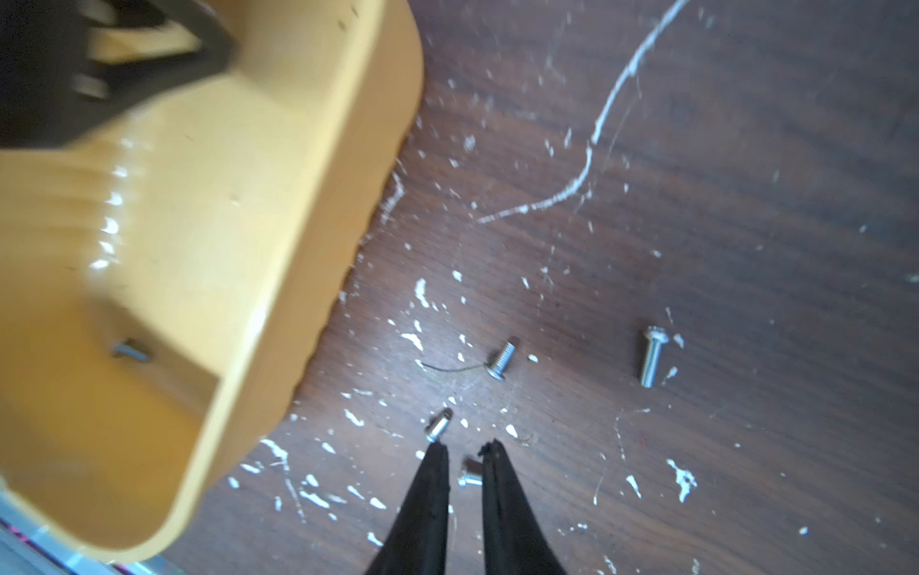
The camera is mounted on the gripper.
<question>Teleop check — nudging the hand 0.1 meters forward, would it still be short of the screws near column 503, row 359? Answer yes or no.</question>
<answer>no</answer>
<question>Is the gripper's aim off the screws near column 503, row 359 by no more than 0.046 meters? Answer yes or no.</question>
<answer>yes</answer>
